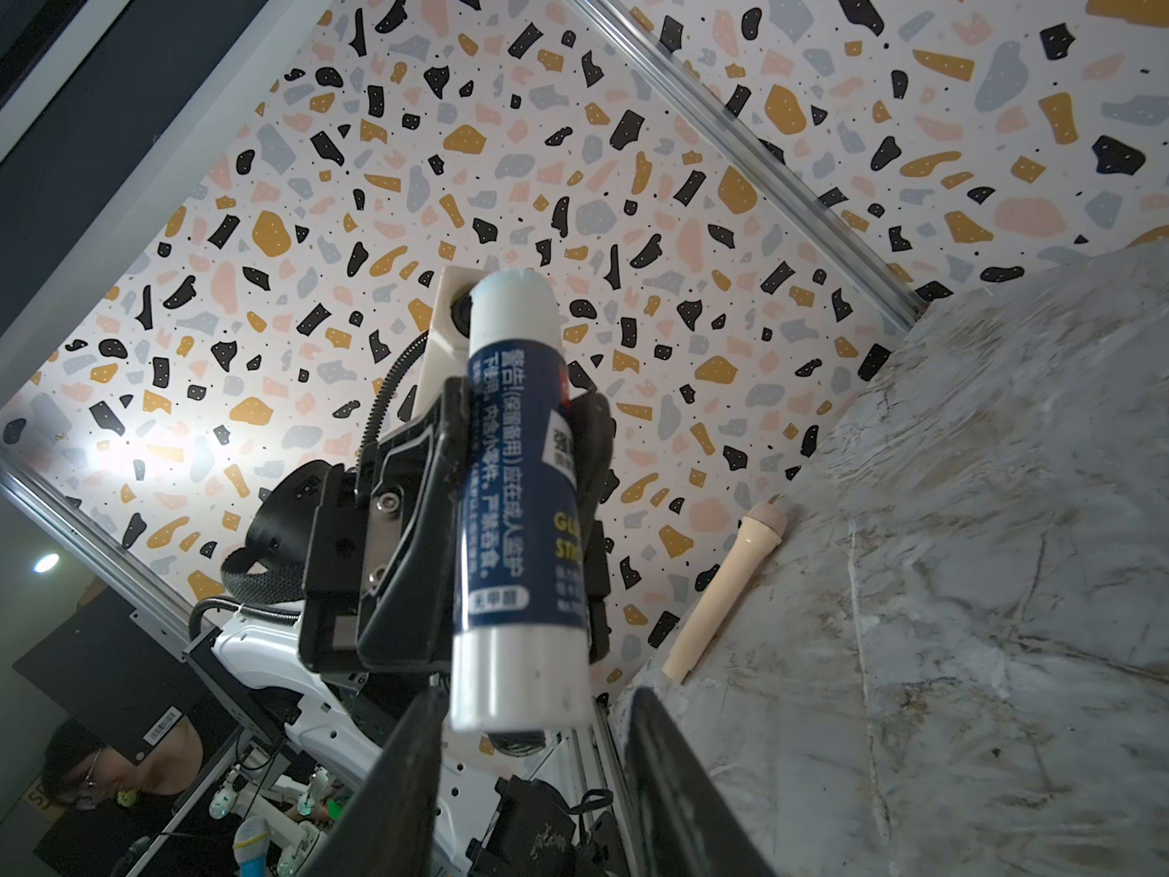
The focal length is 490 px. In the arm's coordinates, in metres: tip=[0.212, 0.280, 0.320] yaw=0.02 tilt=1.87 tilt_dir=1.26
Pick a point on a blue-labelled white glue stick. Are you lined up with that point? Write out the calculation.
Blue-labelled white glue stick: at (521, 531)
Where the gripper would land, going straight down: (528, 715)
Error right in the image ~ 0.023 m
Error up in the image ~ 0.000 m
Image right, in the arm's axes = (cos(yaw), sin(yaw)) = (cos(0.02), sin(0.02)) = (1.000, 0.020)
Image up, in the arm's axes = (-sin(yaw), cos(yaw)) = (-0.020, 1.000)
Move = error right * image right + error up * image up = 0.023 * (1.000, 0.020) + 0.000 * (-0.020, 1.000) = (0.023, 0.000) m
Target = tip + move = (0.212, 0.280) + (0.023, 0.000) = (0.235, 0.280) m
Length of the move = sqrt(0.023**2 + 0.000**2) = 0.023 m
Lined up (within 0.02 m)? 0.023 >= 0.02, so no
